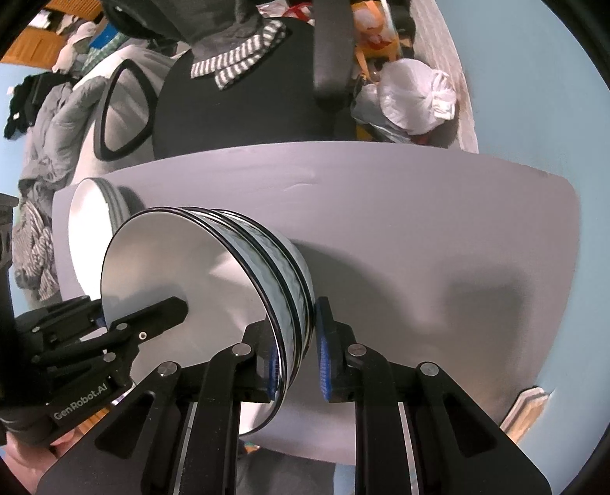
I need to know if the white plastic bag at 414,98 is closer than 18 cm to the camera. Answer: No.
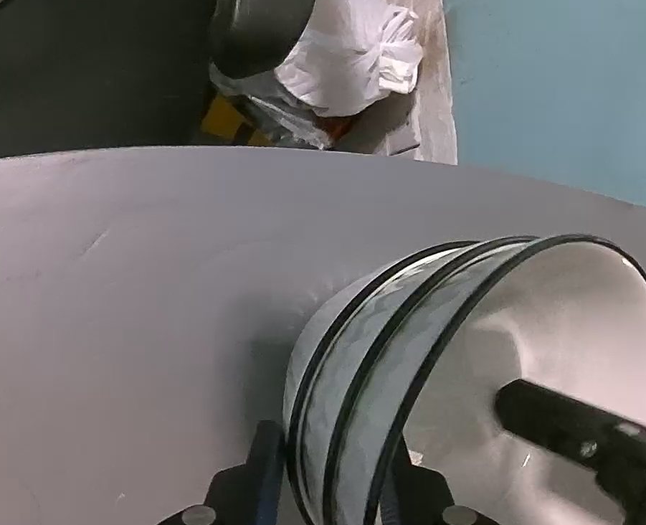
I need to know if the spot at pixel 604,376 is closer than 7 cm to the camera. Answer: No.
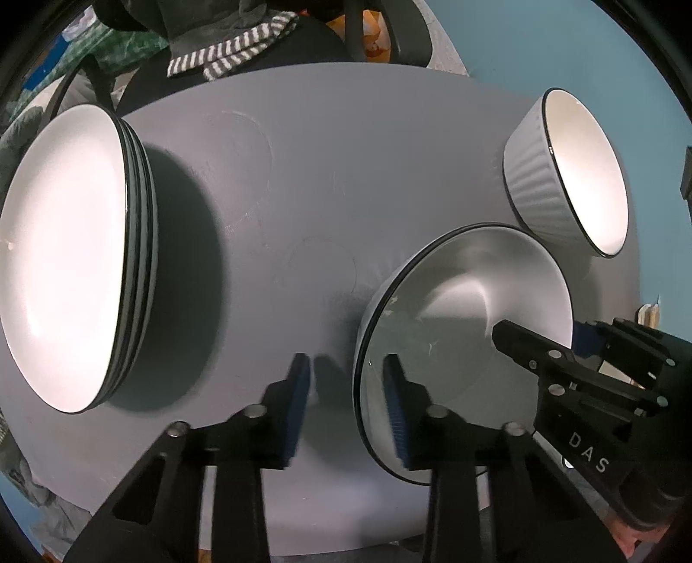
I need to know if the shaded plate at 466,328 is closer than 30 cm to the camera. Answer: Yes.
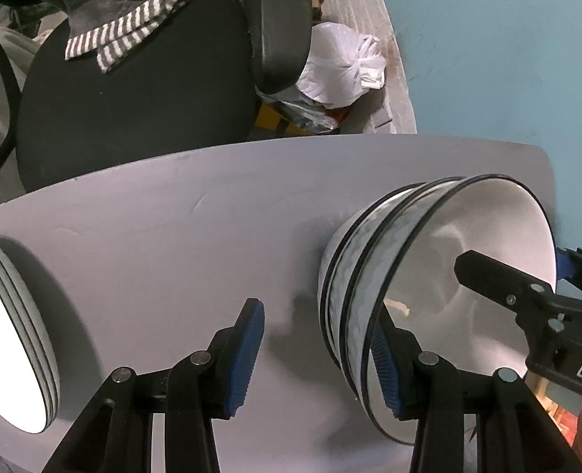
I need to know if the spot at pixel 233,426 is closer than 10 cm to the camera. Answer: No.
